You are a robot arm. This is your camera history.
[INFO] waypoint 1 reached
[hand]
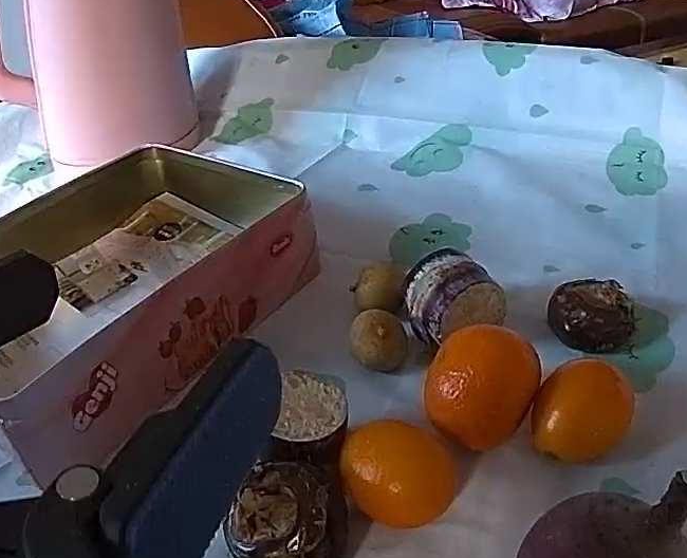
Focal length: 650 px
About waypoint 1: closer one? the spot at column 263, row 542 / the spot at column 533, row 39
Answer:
Pretty sure it's the spot at column 263, row 542.
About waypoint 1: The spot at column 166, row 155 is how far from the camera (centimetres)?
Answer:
41.5 cm.
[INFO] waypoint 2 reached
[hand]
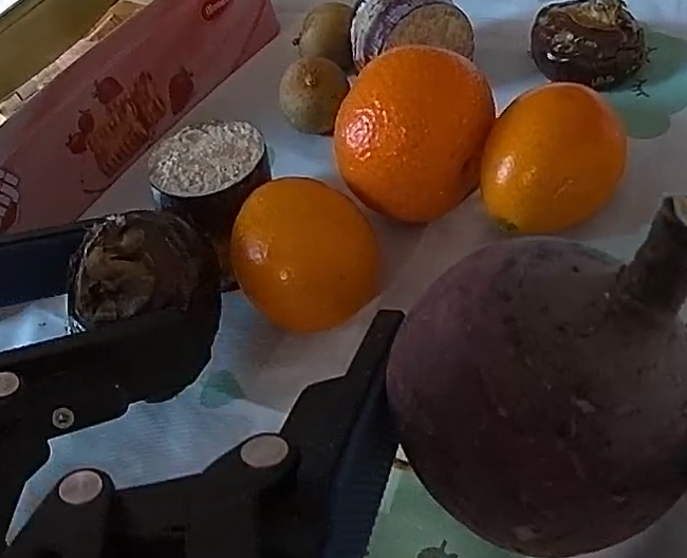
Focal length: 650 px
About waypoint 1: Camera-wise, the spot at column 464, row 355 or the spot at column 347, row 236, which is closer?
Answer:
Looks like the spot at column 464, row 355.
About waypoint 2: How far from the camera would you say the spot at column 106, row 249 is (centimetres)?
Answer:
It's 15.2 cm away.
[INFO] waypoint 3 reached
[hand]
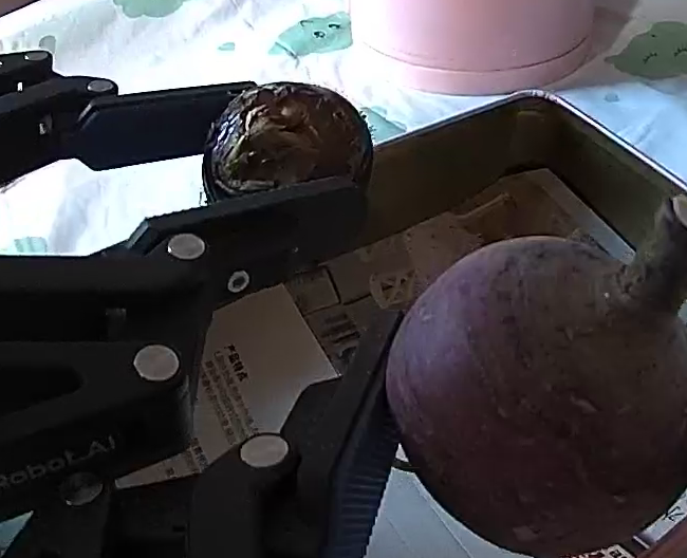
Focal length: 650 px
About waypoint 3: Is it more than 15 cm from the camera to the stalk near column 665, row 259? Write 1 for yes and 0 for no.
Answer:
0
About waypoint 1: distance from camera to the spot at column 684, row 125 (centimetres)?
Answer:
Looks like 40.6 cm.
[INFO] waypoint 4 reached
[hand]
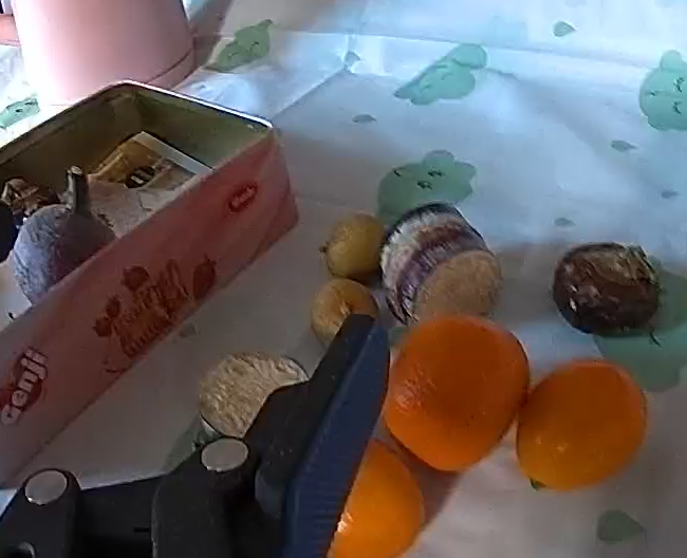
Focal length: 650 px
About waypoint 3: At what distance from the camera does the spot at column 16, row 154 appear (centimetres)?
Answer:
That's 14.6 cm.
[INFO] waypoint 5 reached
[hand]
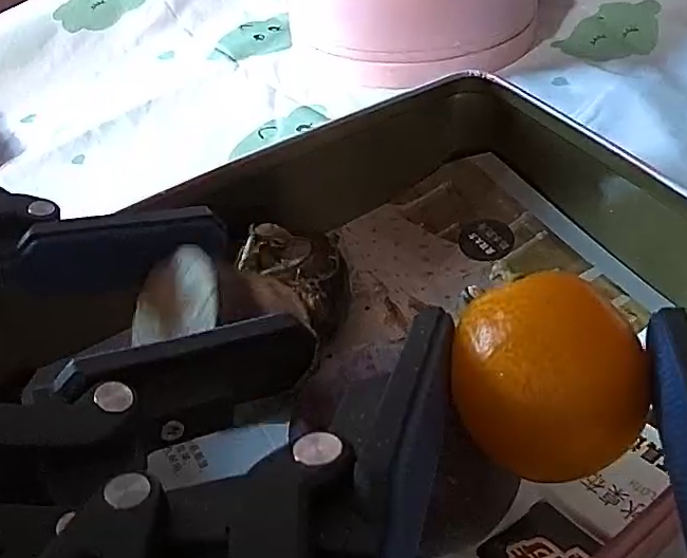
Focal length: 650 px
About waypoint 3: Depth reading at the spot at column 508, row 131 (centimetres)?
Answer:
Roughly 23.4 cm from the viewpoint.
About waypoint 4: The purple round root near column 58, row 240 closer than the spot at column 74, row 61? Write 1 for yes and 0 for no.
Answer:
1
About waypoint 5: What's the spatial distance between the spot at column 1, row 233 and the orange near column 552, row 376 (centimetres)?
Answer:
About 12.3 cm apart.
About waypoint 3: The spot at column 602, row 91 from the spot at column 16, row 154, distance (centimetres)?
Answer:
Straight line: 26.9 cm.
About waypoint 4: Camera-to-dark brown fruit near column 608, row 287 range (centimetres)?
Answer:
I'd say 21.4 cm.
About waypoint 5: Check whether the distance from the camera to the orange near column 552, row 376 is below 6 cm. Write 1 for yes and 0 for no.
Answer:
0
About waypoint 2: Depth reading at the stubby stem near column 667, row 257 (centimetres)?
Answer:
The camera is 7.4 cm from the stubby stem near column 667, row 257.
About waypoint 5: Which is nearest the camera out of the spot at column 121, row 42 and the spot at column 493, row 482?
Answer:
The spot at column 493, row 482, it seems.
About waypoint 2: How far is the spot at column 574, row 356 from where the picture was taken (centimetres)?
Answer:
The camera is 7.9 cm from the spot at column 574, row 356.
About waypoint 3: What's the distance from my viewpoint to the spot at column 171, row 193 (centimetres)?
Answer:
28.0 cm from the camera.
